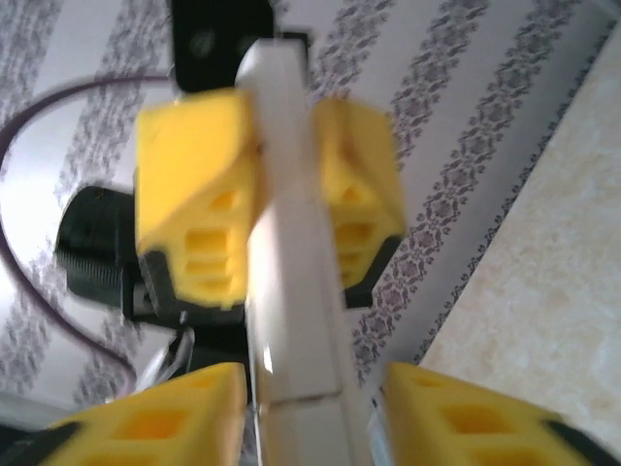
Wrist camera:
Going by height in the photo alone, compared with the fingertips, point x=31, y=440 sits lower.
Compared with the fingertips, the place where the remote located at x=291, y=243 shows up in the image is higher.
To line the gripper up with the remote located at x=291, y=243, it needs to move 0.5 cm left.
